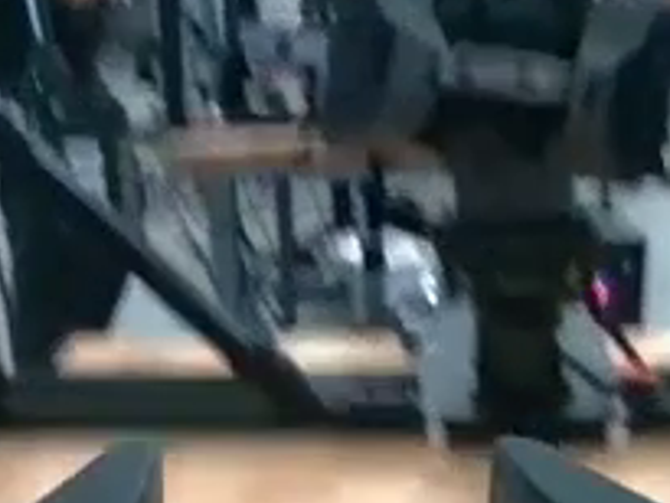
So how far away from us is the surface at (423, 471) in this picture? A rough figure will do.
626 mm.
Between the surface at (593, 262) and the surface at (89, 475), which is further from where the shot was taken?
The surface at (593, 262).
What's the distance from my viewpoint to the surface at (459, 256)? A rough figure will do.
638 mm.
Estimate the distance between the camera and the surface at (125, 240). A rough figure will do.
658 mm.
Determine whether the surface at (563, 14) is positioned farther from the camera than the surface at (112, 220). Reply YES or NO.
NO.
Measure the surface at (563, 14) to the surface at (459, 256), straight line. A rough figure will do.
288 mm.
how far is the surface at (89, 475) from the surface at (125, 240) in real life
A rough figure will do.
577 mm.
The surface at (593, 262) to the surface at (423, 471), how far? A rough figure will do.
157 mm.
